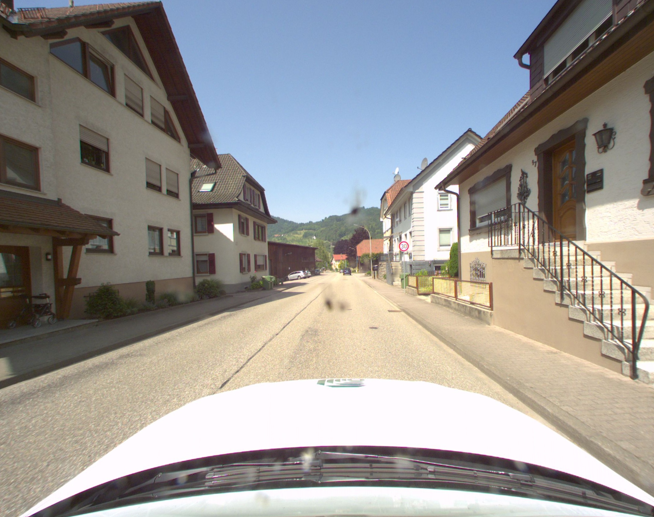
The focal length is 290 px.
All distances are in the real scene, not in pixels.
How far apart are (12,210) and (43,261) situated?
1.91 m

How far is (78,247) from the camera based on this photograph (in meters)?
8.30

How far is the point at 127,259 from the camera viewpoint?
1143cm

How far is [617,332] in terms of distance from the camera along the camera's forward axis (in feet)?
12.2

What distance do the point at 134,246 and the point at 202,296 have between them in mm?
4280

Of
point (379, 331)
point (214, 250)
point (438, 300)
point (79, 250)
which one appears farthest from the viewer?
point (214, 250)

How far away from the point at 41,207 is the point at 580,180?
484 inches

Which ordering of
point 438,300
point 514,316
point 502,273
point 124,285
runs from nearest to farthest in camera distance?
point 514,316, point 502,273, point 438,300, point 124,285

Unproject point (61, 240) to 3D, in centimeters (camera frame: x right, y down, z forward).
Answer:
(-724, -47, 829)

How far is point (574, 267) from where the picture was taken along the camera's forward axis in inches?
186

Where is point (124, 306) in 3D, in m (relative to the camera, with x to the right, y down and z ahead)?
(-6.47, 1.53, 9.55)

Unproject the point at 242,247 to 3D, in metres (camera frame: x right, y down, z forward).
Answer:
(-6.67, -0.79, 23.53)

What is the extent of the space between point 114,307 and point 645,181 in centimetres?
1263

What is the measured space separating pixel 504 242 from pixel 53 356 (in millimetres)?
10634

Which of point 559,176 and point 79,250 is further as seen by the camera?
point 79,250

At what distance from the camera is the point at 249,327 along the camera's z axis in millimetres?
8052

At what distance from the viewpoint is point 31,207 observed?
24.3ft

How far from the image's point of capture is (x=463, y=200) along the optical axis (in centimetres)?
1117

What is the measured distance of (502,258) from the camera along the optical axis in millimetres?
6233

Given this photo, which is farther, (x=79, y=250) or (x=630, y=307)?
(x=79, y=250)

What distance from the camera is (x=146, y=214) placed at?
12634 millimetres

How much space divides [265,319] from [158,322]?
10.6ft

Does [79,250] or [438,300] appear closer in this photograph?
[79,250]
